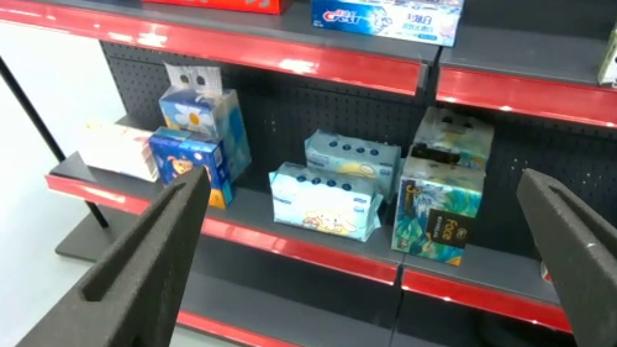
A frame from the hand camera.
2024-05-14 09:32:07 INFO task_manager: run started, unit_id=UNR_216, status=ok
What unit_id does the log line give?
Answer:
UNR_216
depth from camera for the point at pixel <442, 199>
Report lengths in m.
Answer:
0.649
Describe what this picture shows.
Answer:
Dark shelves with shiny red front edges hold a few colourful boxes and soft packs against a perforated back panel, with two dark gripper fingers in the foreground.
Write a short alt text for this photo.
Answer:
A gripper's two dark fingers in front of store shelves with red edges and a few packaged goods.
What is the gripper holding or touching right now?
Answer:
The gripper doesn't appear to be holding anything; its fingers are open.
